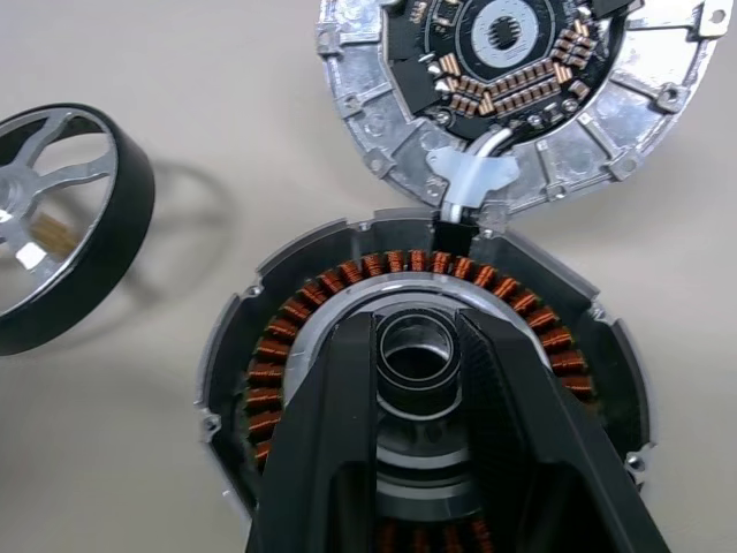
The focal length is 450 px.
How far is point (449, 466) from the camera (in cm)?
8.4
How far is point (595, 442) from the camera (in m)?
0.061
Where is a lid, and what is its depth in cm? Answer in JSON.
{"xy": [495, 108], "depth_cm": 11.4}
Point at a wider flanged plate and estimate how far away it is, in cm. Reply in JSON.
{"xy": [592, 152], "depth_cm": 11.1}
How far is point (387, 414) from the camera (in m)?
0.089
